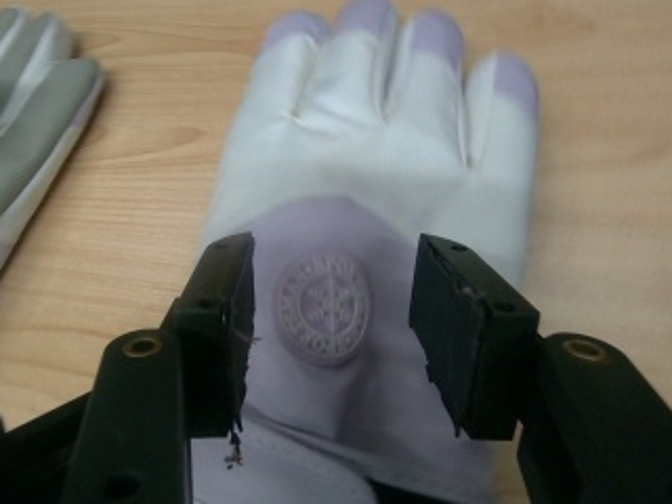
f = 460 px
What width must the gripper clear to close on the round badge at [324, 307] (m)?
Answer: approx. 0.021 m
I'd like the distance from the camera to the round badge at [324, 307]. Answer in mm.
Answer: approx. 103 mm
